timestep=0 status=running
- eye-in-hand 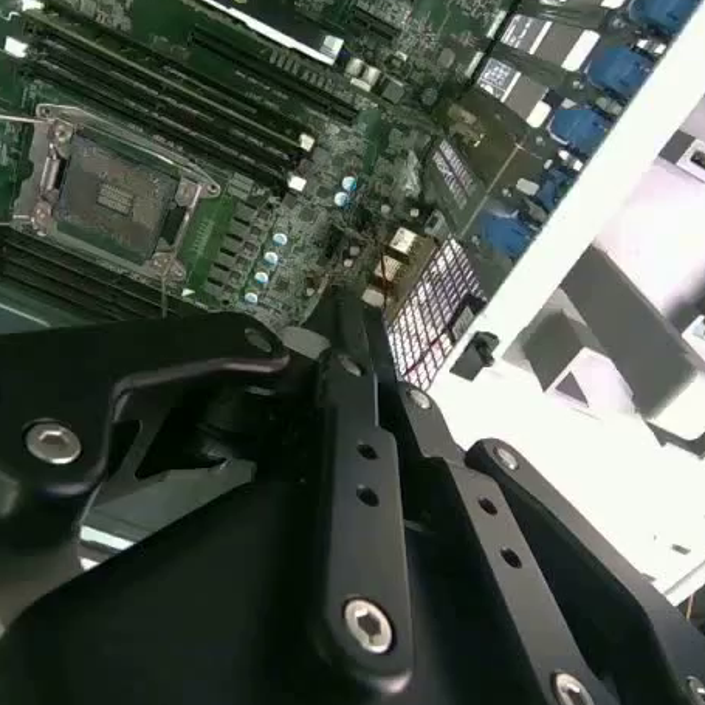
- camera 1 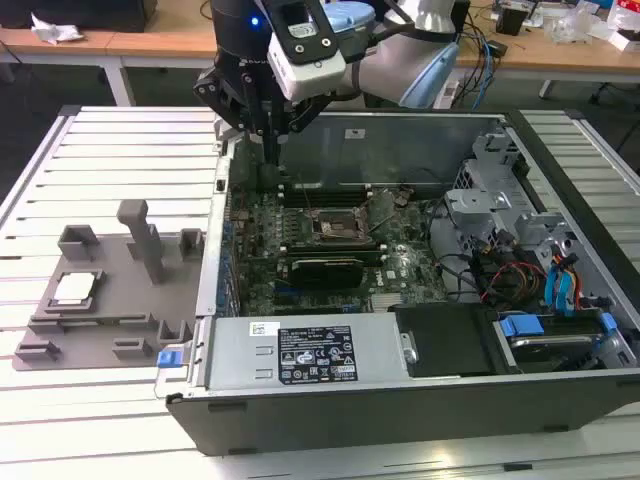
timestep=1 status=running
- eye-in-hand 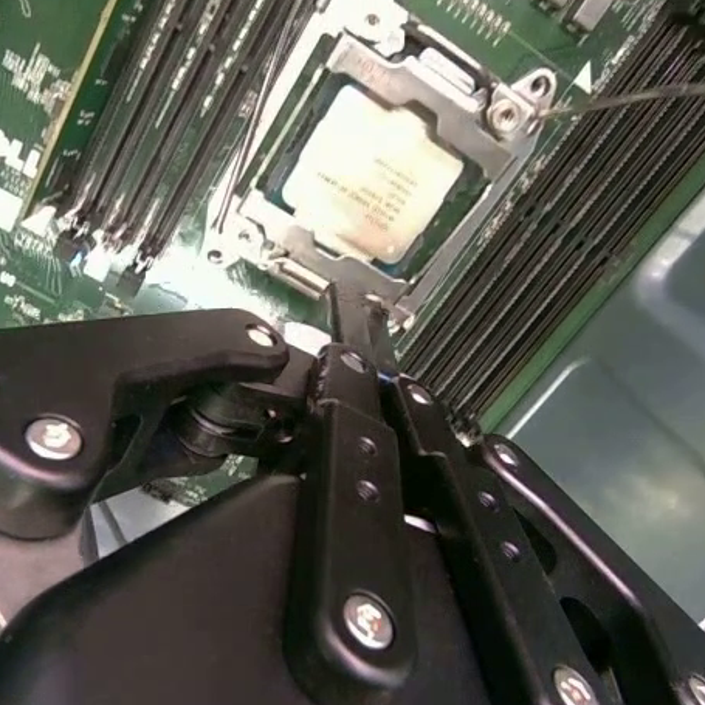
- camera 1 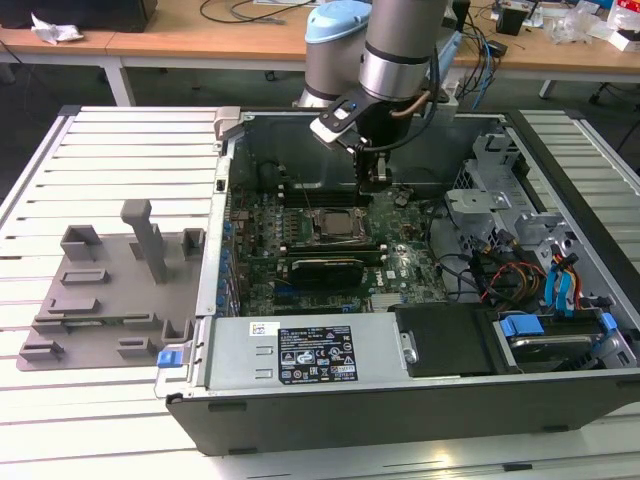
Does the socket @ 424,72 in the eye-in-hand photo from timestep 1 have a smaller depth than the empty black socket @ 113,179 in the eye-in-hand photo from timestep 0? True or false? true
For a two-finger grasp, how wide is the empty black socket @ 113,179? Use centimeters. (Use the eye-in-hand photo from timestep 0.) 5.8 cm
